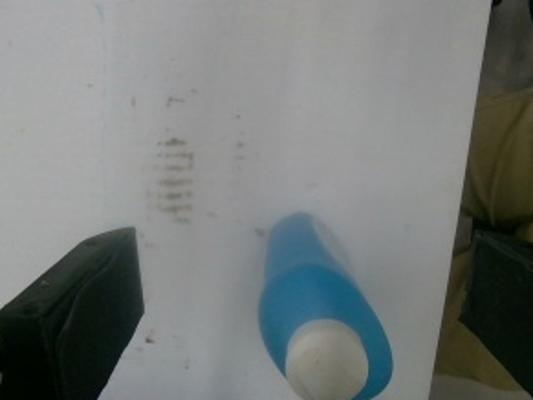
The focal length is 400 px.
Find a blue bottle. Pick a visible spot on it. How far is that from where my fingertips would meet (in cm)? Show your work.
Where the fingertips would meet: pixel (296, 247), depth ≈ 11.4 cm
Blue bottle: pixel (328, 345), depth ≈ 15.1 cm
Ahead = object depth − fingertip depth = 15.1 − 11.4 = 3.7 cm
Right of the fingertips ≈ 1.6 cm
Down from the fingertips ≈ 4.0 cm
Total distance = √(ahead² + right² + down²) = √(3.7² + 1.6² + 4.0²) = 5.7 cm
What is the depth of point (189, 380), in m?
0.37
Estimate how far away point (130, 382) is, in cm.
37.3
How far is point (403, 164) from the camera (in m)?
0.32
